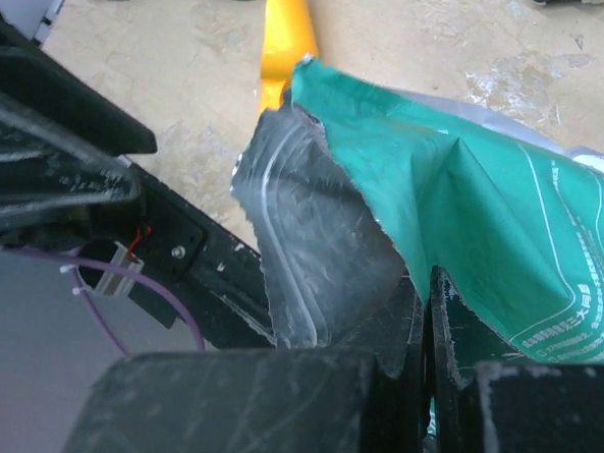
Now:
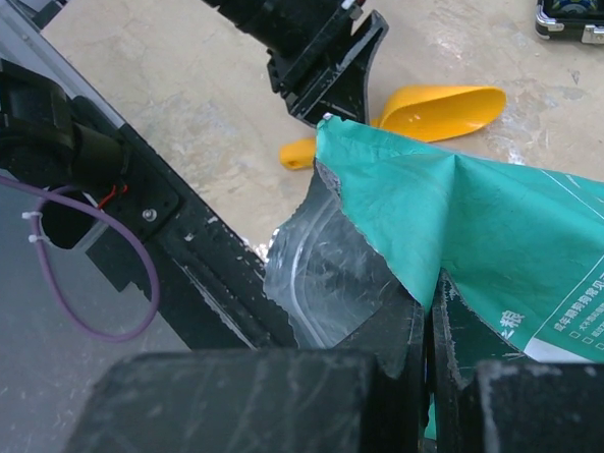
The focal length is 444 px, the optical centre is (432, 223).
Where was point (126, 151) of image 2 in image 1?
[141, 192]
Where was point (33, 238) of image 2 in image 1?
[76, 291]
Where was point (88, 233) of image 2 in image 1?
[124, 279]
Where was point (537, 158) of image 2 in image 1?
[550, 135]
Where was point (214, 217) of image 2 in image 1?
[240, 244]
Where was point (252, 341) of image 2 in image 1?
hidden
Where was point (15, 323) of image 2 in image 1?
[82, 369]
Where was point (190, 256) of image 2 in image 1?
[227, 285]
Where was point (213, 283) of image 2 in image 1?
[254, 308]
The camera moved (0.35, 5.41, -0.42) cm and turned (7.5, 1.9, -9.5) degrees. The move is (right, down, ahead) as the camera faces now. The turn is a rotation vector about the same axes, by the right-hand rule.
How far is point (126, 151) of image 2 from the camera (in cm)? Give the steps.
Same point in image 1: (141, 192)
Lens distortion: small
Without the rotation = (141, 192) rotated by (-7.5, -1.9, 9.5) degrees = (126, 200)
Shift in y = 200 - 151 = 49 px
Pixels from centre = 200 - 223 = -23 px
Depth = (focal length * move down - pixels from centre * move ahead) / shift = (444 * 5.41 - (-23) * (-0.42)) / 49 = (2402.04 - 9.66) / 49 = 2392.38 / 49 = 48.8 cm
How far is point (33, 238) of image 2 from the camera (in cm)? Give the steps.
Same point in image 1: (76, 291)
Lens distortion: too large to triangulate
Estimated depth ~ 48.2 cm
